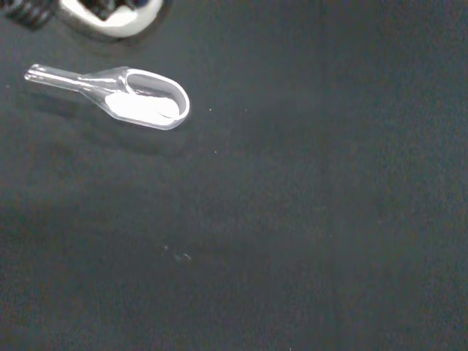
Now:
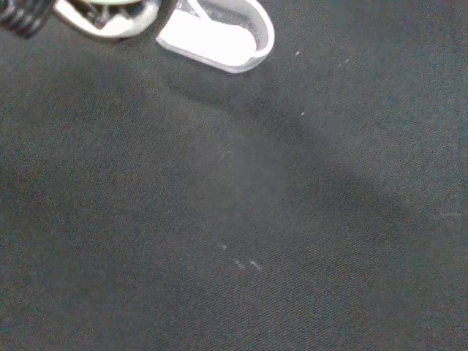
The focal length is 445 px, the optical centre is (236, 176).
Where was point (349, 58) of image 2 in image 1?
[248, 109]
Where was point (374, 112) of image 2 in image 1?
[266, 146]
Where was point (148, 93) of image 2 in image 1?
[107, 150]
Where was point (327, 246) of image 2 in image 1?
[235, 240]
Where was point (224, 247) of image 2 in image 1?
[166, 247]
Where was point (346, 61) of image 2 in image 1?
[245, 111]
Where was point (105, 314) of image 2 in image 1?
[92, 296]
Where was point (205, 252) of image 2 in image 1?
[154, 252]
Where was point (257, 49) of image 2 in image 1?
[180, 113]
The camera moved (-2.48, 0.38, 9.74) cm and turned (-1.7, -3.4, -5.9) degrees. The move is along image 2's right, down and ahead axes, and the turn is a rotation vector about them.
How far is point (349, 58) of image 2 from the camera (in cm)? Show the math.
Same point in image 1: (248, 109)
Lens distortion: small
With the camera's turn undone = (248, 109) rotated by (1.7, 3.4, 5.9) degrees = (282, 98)
Parallax in x = 282 - 349 = -67 px
Pixels from centre = 282 - 236 = 46 px
Depth = (focal length * move right - pixels from centre * move ahead) / parallax = (445 * (-2.48) - 46 * 9.74) / (-67) = (-1103.6 - 448.04) / (-67) = -1551.64 / (-67) = 23.2 cm
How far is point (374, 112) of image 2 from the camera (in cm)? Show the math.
Same point in image 1: (266, 146)
Lens distortion: small
With the camera's turn undone = (266, 146) rotated by (1.7, 3.4, 5.9) degrees = (296, 137)
Parallax in x = 296 - 374 = -78 px
Pixels from centre = 296 - 236 = 60 px
Depth = (focal length * move right - pixels from centre * move ahead) / parallax = (445 * (-2.48) - 60 * 9.74) / (-78) = (-1103.6 - 584.4) / (-78) = -1688 / (-78) = 21.6 cm
